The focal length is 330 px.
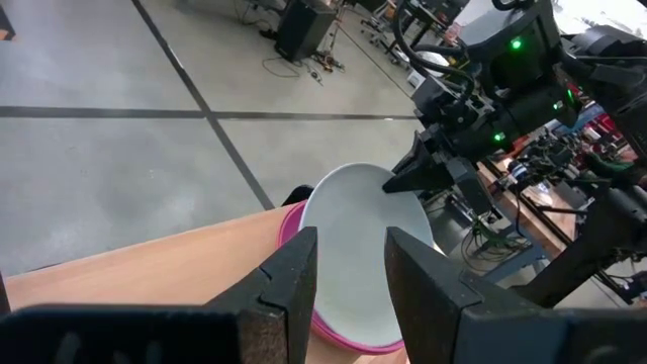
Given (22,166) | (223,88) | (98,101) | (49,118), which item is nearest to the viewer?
(22,166)

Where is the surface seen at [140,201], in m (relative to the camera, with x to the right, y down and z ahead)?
(-0.829, 0.075, 1.454)

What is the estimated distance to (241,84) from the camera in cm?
263.1

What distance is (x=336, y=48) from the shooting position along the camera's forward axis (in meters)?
4.729

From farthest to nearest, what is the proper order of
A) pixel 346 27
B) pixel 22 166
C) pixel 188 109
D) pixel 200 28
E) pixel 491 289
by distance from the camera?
pixel 346 27
pixel 200 28
pixel 188 109
pixel 22 166
pixel 491 289

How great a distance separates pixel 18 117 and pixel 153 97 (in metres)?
0.671

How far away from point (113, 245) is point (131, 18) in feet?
6.570

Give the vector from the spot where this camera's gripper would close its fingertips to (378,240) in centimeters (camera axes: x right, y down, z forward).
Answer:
(5.5, 4.9, 29.4)

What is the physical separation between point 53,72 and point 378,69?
170.80 inches

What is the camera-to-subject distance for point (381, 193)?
15.87 inches

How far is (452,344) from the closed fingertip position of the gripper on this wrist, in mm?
50

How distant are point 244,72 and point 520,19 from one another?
2.792 meters

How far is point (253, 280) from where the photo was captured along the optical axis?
2.69 inches

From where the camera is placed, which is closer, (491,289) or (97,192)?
(491,289)

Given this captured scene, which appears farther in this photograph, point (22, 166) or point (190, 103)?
point (190, 103)

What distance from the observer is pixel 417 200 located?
1.327ft

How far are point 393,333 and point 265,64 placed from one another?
3.133 meters

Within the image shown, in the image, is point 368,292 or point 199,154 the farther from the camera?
point 199,154

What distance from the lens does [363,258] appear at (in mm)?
386

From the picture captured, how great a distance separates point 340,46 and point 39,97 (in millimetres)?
4087

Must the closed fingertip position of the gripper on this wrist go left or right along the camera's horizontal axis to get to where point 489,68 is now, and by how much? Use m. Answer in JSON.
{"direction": "right", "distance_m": 0.148}

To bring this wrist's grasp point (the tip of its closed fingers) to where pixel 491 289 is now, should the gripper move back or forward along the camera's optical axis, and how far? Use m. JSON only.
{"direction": "back", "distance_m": 0.044}

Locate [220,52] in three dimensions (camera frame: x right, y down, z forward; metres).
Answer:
(-0.907, -1.151, 2.823)

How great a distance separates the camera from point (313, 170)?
236.4cm

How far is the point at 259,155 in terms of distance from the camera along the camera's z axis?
2142 millimetres

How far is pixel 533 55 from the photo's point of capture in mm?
302

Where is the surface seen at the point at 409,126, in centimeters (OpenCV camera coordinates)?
(106.4, -73.2, 412.9)
